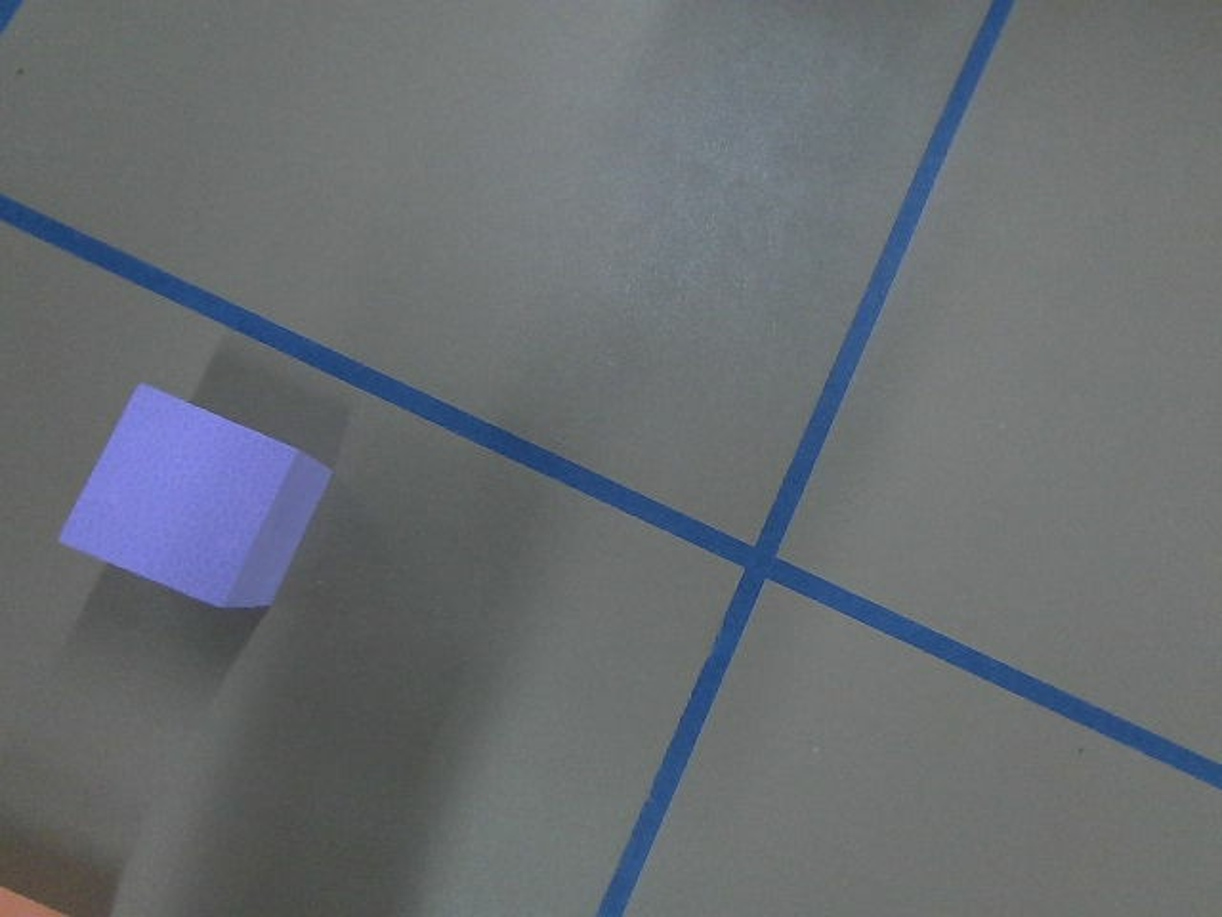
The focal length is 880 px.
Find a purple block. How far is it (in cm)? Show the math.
Pixel: (197, 501)
Opposite edges: (98, 461), (296, 546)
Size in the image = √((296 − 98)² + (546 − 461)²) = 215 px
True size ≈ 7.9 cm
Distance from the camera = focal length × true size / size in the image = 880 × 7.9 / 215 = 32.3 cm
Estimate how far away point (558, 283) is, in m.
0.393
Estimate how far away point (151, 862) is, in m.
0.344
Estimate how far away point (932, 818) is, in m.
0.378
